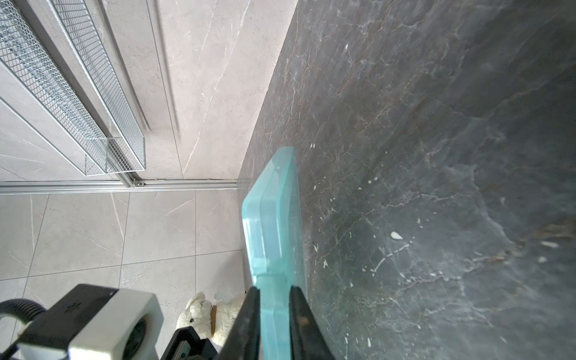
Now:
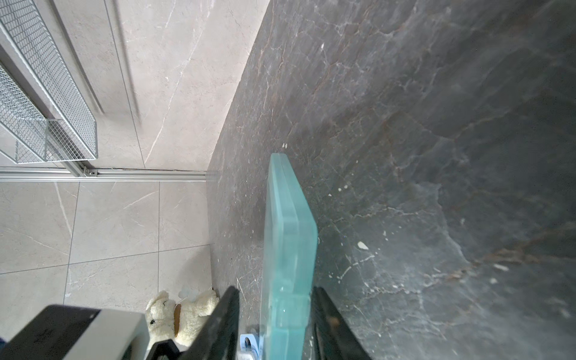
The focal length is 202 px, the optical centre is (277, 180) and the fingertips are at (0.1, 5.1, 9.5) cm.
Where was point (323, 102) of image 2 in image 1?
[349, 99]
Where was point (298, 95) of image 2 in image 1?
[324, 95]
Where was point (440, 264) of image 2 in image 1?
[481, 247]
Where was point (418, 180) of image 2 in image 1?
[451, 163]
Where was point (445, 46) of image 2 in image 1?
[472, 28]
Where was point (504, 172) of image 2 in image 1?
[546, 145]
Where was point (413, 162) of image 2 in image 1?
[445, 146]
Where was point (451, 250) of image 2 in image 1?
[493, 231]
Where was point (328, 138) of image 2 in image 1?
[356, 132]
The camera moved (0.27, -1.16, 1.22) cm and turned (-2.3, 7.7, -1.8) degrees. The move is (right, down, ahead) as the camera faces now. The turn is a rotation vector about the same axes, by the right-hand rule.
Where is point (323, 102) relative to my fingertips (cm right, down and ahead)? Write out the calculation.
Match in image 1: (349, 99)
Lens distortion: small
Corrected for the turn = (349, 99) rotated by (2.3, -7.7, 1.8) degrees = (323, 95)
Shift in y = 95 - 102 = -7 px, too small to triangulate
Depth: about 20.0 cm
Right of the camera: about 4.6 cm
Down from the camera: about -7.2 cm
From the fingertips = (right, down, depth) - fingertips = (4.6, -7.2, 20.0) - (0.1, 5.1, 9.5) = (4.5, -12.3, 10.5) cm
Is that point where the fingertips would close? no
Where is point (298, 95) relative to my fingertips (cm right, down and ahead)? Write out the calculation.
Match in image 1: (324, 95)
Lens distortion: small
Corrected for the turn = (324, 95) rotated by (2.3, -7.7, 1.8) degrees = (299, 88)
Shift in y = 88 - 95 = -7 px, too small to triangulate
Depth: about 23.8 cm
Right of the camera: about 2.5 cm
Down from the camera: about -9.4 cm
From the fingertips = (right, down, depth) - fingertips = (2.5, -9.4, 23.8) - (0.1, 5.1, 9.5) = (2.4, -14.5, 14.3) cm
Is that point where the fingertips would close? no
